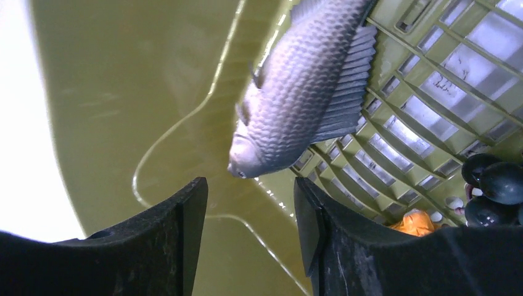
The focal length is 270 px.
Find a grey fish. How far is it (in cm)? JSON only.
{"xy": [298, 110], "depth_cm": 17.4}
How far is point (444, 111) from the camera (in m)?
0.151
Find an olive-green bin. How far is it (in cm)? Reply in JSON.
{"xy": [146, 60], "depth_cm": 15.2}
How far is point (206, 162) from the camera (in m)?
0.244
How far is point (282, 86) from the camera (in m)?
0.170
